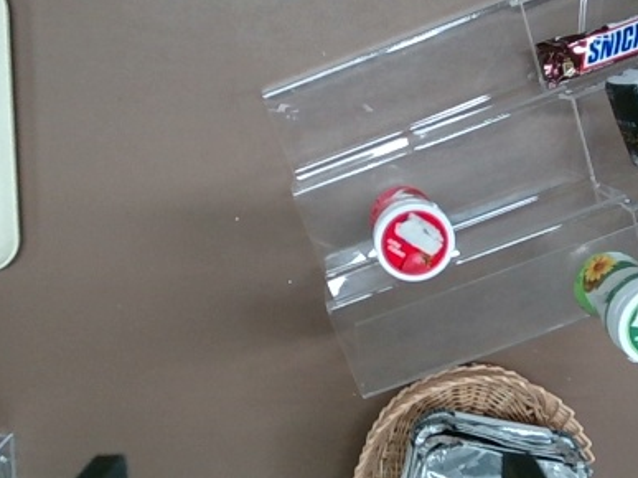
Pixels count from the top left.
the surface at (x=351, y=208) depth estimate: 58.8 cm
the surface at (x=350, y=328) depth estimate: 53.6 cm
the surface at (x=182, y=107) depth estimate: 57.9 cm
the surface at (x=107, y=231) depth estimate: 60.9 cm
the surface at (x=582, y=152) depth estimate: 57.0 cm
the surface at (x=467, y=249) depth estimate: 58.3 cm
